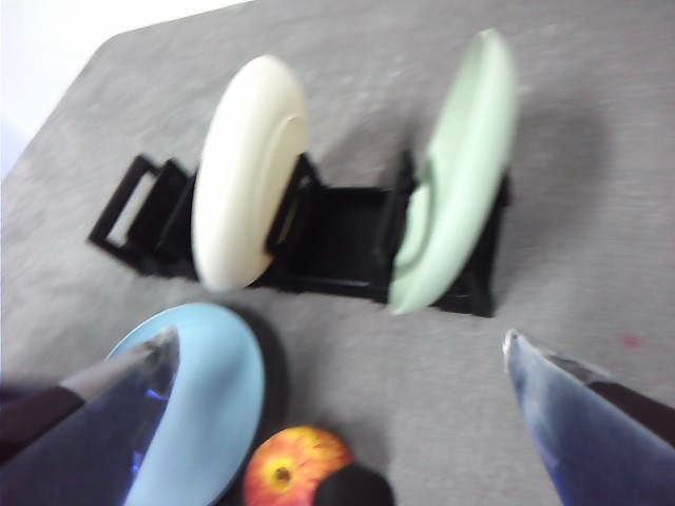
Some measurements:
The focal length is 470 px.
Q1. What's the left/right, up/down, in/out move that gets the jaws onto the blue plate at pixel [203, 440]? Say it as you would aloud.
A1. left: one hundred twenty-two millimetres, down: two hundred twenty-eight millimetres and forward: two hundred nine millimetres

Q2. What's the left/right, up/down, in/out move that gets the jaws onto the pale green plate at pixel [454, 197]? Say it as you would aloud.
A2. right: fifty-six millimetres, up: ten millimetres and forward: one hundred twenty-three millimetres

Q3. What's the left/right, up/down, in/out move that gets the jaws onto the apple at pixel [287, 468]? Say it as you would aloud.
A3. left: thirty-seven millimetres, down: one hundred sixty-nine millimetres and forward: one hundred twenty millimetres

